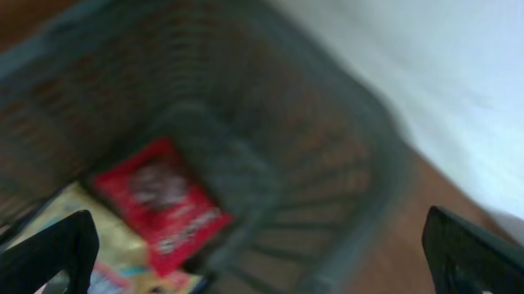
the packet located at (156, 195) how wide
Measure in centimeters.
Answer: 10.6 centimeters or so.
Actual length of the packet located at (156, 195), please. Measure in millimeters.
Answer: 159 millimeters or so.
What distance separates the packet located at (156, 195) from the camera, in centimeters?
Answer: The packet located at (156, 195) sits about 45.2 centimeters away.
